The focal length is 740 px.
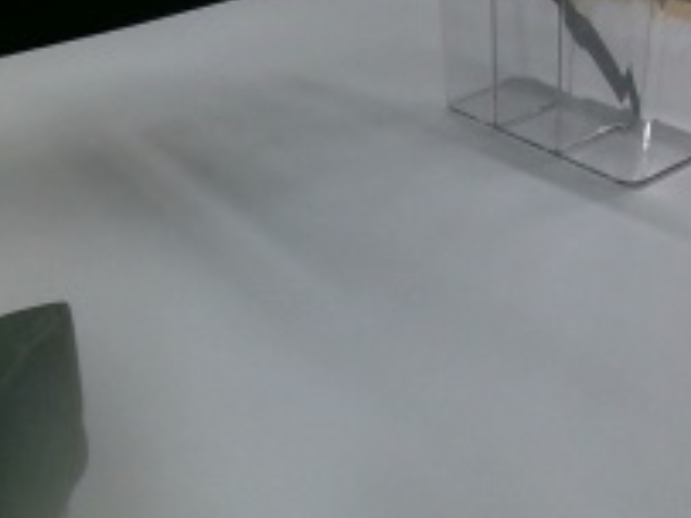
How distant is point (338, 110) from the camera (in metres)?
0.40

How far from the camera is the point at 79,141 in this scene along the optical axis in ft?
1.34

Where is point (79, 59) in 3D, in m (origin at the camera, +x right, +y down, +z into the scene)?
(-0.188, -0.141, 0.535)

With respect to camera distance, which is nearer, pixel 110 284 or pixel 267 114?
pixel 110 284

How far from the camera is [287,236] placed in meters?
0.30

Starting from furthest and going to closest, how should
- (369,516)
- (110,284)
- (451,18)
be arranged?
(451,18), (110,284), (369,516)

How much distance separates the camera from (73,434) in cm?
8.7

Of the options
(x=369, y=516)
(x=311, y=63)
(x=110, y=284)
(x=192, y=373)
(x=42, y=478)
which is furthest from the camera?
(x=311, y=63)

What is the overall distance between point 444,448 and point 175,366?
0.10m

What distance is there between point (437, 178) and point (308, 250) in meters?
0.07

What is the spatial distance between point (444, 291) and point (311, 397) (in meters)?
0.06

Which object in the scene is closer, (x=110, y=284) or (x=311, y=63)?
(x=110, y=284)

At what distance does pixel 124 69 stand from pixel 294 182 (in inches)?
8.85

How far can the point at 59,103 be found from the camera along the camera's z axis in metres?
0.46

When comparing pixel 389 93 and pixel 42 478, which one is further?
pixel 389 93

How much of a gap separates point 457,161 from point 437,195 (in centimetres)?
3.1

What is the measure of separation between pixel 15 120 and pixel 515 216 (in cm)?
31.6

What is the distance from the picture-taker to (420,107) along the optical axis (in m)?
0.39

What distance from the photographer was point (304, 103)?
0.42 metres

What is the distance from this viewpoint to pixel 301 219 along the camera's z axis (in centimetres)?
30.9

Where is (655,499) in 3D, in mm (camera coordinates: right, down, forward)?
(75, 58, 174)

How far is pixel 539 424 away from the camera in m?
0.20

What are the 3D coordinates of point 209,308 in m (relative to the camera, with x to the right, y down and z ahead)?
(-0.048, 0.018, 0.266)
